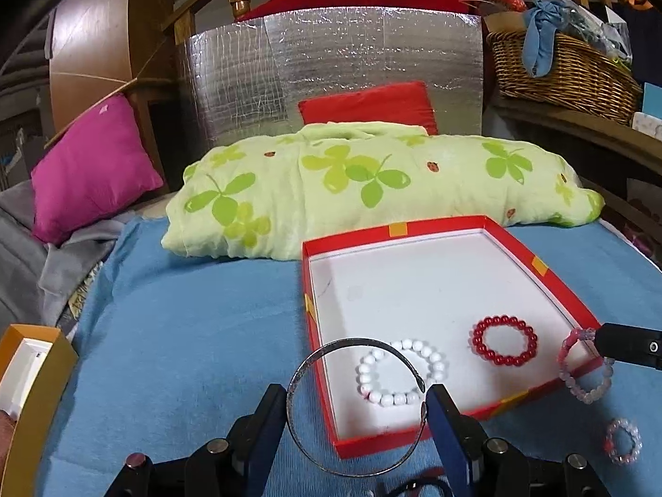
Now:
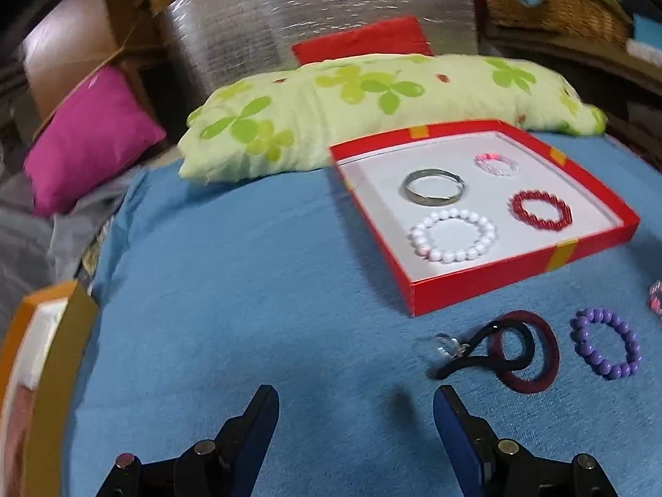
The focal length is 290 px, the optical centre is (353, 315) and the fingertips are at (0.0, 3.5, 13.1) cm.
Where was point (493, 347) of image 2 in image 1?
out of view
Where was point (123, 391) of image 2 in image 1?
[93, 455]
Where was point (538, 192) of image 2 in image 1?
[506, 317]
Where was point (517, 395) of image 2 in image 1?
out of view
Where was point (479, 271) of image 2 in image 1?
[405, 432]
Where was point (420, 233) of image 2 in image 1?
[366, 369]
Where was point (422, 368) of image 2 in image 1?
out of view
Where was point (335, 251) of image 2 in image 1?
[285, 372]
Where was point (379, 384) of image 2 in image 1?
out of view
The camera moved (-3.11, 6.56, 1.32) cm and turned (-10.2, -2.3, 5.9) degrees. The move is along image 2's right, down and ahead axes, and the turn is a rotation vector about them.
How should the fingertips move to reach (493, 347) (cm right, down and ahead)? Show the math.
In image 1: out of view, so can't triangulate
Estimated depth ≈ 16.0 cm
Right of the camera ≈ 8.5 cm
Down from the camera ≈ 1.9 cm
Offset = (right, down, depth) − fingertips = (8.5, 1.9, 16.0) − (0.0, 3.5, 13.1) = (8.5, -1.6, 2.9) cm
Between the fingers? no
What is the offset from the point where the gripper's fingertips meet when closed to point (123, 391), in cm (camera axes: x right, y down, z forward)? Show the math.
In image 1: (93, 455)
Lens distortion: too large to triangulate
Estimated depth ≈ 19.7 cm
Right of the camera ≈ -21.3 cm
Down from the camera ≈ 6.9 cm
Offset = (right, down, depth) − fingertips = (-21.3, 6.9, 19.7) − (0.0, 3.5, 13.1) = (-21.3, 3.4, 6.6) cm
Between the fingers? no
